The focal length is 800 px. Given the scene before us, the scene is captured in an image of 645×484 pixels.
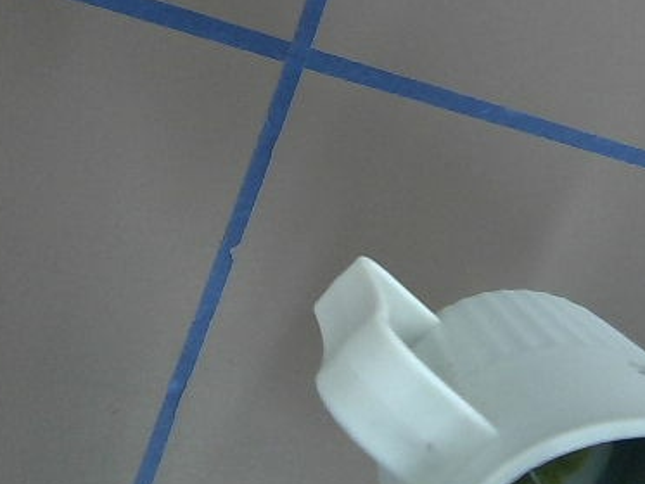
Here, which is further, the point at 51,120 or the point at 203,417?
the point at 203,417

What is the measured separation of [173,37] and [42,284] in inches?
5.15

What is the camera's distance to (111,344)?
404 millimetres

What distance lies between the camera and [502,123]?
418mm

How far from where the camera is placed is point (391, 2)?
368 mm

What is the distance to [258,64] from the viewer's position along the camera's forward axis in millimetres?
362

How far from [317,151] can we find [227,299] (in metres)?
0.090

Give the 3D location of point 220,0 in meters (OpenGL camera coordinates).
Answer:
(-0.044, 0.105, -0.343)

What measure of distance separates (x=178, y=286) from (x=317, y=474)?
16.1 centimetres

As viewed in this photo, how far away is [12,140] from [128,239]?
70mm

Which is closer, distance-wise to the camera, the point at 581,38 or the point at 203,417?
the point at 581,38

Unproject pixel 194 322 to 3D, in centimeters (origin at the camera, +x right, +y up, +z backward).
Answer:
(-6.5, -4.0, -41.3)

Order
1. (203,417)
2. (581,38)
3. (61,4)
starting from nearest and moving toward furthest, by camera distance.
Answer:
1. (61,4)
2. (581,38)
3. (203,417)

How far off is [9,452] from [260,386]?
12.9 centimetres

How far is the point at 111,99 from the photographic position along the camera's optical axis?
0.348m

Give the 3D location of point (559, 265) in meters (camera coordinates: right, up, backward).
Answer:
(0.140, -0.014, -0.476)

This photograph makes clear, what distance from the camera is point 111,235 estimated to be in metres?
0.377

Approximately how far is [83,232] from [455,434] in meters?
0.257

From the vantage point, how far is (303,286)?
16.72 inches

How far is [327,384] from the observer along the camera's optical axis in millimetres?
168

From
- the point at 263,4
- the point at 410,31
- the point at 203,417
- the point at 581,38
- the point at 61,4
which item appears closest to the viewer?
the point at 61,4

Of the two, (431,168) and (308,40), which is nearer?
(308,40)

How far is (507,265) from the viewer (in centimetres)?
46.4
